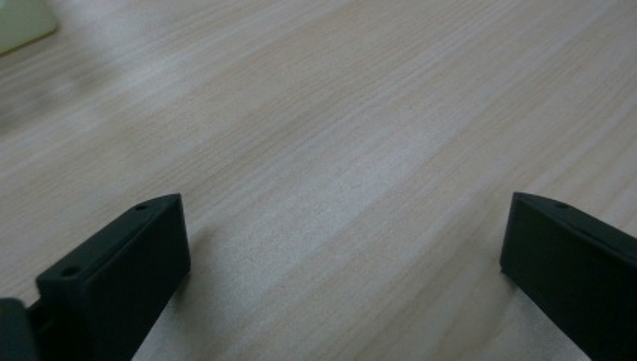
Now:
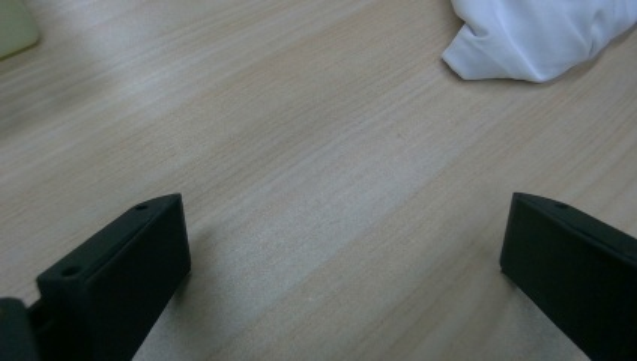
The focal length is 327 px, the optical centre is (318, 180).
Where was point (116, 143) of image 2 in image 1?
[141, 122]
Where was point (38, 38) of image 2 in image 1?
[56, 25]
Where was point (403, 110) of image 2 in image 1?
[414, 84]
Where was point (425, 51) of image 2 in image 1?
[432, 29]
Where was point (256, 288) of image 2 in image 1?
[286, 249]
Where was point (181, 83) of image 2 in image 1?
[199, 64]
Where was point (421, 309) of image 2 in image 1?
[442, 262]
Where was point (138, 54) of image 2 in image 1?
[155, 39]
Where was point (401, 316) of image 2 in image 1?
[425, 269]
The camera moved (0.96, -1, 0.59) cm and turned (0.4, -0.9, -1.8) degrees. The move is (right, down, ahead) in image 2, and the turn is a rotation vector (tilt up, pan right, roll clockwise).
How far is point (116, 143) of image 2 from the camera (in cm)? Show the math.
Match in image 1: (141, 122)
Lens distortion: small
With the camera's turn undone = (141, 122) rotated by (-0.4, 0.9, 1.8) degrees = (150, 119)
Disparity in x = 150 - 116 = 34 px
Pixels from centre = 150 - 318 = -168 px
Depth = (focal length * move right - pixels from centre * move ahead) / disparity = (327 * 0.96 - (-168) * 0.59) / 34 = (313.92 - (-99.12)) / 34 = 413.04 / 34 = 12.1 cm
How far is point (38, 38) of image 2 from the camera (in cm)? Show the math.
Match in image 1: (56, 25)
Lens distortion: small
With the camera's turn undone = (56, 25) rotated by (-0.4, 0.9, 1.8) degrees = (70, 22)
Disparity in x = 70 - 38 = 32 px
Pixels from centre = 70 - 318 = -248 px
Depth = (focal length * move right - pixels from centre * move ahead) / disparity = (327 * 0.96 - (-248) * 0.59) / 32 = (313.92 - (-146.32)) / 32 = 460.24 / 32 = 14.4 cm
